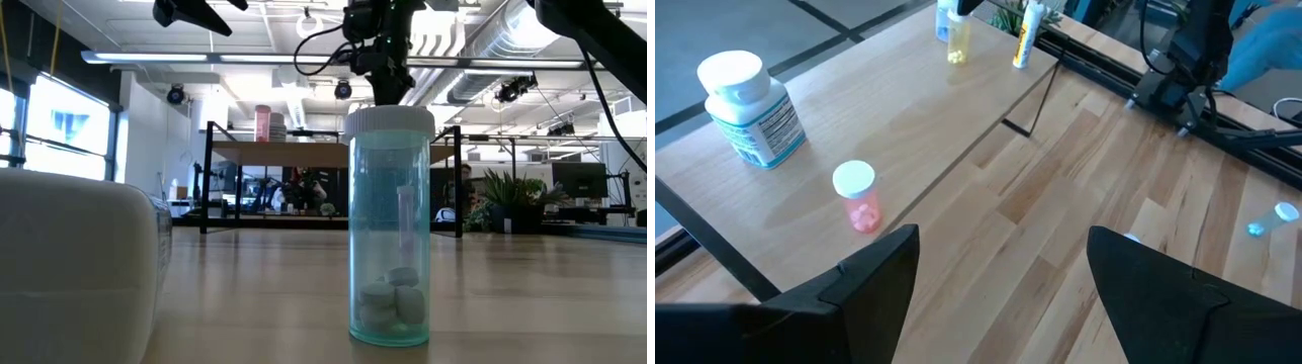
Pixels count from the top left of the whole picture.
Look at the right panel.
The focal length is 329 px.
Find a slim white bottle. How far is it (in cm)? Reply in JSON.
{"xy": [1024, 37], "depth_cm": 37.7}
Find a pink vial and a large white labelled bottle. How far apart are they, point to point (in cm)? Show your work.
Pink vial: at (857, 197), depth: about 21.3 cm
Large white labelled bottle: at (746, 106), depth: about 23.0 cm
Difference across the image: about 10.7 cm
Depth difference = 23.0 - 21.3 = 1.7 cm
Distance = sqrt(difference across the image^2 + depth difference^2) = sqrt(10.7^2 + 1.7^2) = 10.8 cm
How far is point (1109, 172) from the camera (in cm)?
52.5
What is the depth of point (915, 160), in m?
0.304
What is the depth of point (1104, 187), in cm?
50.6
